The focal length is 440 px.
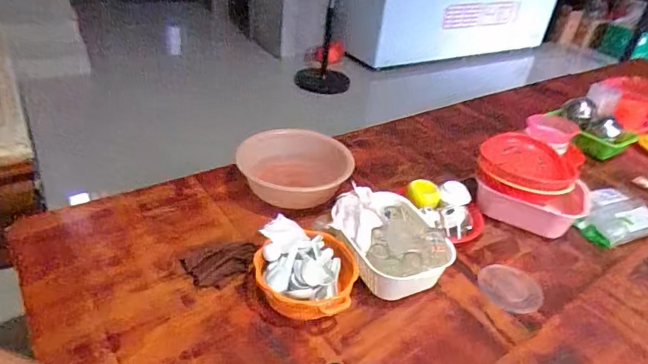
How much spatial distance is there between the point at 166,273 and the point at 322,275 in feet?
1.145

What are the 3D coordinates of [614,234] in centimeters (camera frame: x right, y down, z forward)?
(79.9, 14.5, 121.9)

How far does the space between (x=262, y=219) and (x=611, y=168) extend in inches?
52.25

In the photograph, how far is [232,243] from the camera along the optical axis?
3.482ft

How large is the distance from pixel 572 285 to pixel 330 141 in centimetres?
75.6

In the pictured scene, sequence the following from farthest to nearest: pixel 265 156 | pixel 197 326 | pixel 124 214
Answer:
pixel 265 156
pixel 124 214
pixel 197 326

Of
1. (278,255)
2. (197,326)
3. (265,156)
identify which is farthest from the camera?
(265,156)

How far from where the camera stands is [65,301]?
3.049 ft

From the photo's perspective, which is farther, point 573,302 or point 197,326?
point 573,302

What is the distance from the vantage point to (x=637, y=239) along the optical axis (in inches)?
49.14

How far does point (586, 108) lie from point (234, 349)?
1626 millimetres

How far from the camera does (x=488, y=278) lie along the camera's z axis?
108.9 cm

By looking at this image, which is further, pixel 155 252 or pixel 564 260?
pixel 564 260

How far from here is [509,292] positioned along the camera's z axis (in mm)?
1055

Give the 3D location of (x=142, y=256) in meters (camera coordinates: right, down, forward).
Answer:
(-0.422, 0.174, 1.028)

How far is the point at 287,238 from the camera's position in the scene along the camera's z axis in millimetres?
1026

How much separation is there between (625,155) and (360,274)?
1.271 meters

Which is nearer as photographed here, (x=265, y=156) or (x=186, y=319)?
(x=186, y=319)

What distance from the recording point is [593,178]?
1650 millimetres

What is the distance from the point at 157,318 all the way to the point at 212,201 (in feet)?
1.305

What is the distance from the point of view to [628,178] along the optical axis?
5.363 ft

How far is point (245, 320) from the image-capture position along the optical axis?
90.5 centimetres

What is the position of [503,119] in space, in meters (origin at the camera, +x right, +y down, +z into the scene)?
(0.867, -0.303, 2.144)
